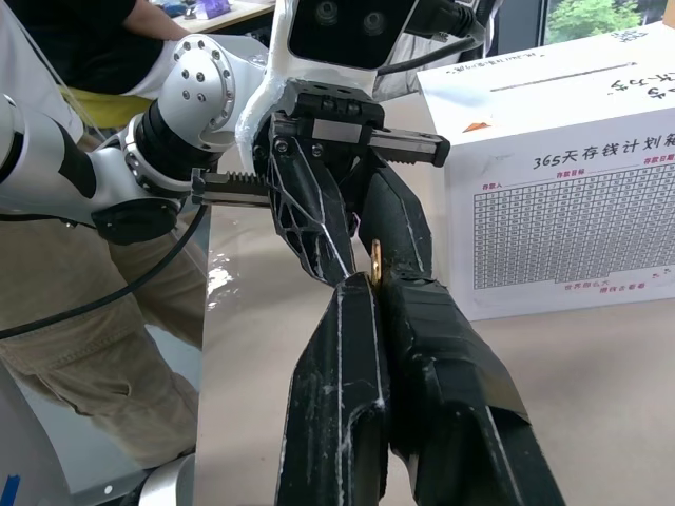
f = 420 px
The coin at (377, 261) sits 99 mm from the camera.
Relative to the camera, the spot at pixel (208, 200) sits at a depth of 165 mm.
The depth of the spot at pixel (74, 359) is 560 mm.
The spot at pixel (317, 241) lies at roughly 123 mm from the camera.
